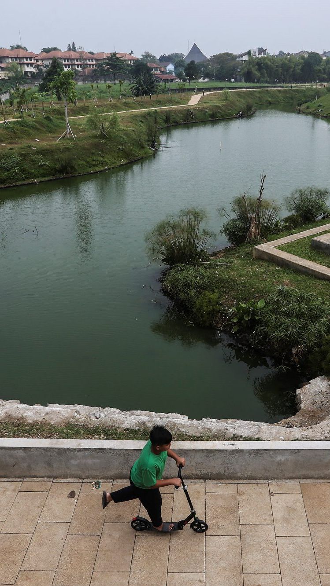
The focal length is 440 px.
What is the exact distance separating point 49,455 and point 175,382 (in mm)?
5368

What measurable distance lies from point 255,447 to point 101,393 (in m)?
5.58

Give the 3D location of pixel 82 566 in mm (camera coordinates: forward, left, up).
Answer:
(3955, 739, -2445)

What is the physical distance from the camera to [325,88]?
249 feet

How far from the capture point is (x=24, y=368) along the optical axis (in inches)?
416

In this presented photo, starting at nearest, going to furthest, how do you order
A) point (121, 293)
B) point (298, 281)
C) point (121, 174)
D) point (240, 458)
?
point (240, 458)
point (298, 281)
point (121, 293)
point (121, 174)

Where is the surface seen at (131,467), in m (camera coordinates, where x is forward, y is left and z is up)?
(4.66, 0.35, -1.84)

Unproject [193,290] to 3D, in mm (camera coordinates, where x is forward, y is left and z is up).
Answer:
(12039, -778, 66)

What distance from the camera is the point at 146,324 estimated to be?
12.2 meters

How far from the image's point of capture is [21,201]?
81.1 feet

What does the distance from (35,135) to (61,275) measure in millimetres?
23744

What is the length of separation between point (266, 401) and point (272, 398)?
0.14m

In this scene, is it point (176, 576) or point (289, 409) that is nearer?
point (176, 576)

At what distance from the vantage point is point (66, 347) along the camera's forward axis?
37.0 feet

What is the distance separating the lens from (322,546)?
3994 mm

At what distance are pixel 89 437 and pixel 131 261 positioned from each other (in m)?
10.7

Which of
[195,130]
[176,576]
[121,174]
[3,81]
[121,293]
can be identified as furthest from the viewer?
[3,81]

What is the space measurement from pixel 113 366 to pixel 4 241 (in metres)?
10.9

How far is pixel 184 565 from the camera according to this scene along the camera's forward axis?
393cm

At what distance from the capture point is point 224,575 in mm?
3828

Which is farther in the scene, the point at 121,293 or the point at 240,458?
the point at 121,293

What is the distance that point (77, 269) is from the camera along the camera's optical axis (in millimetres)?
15750
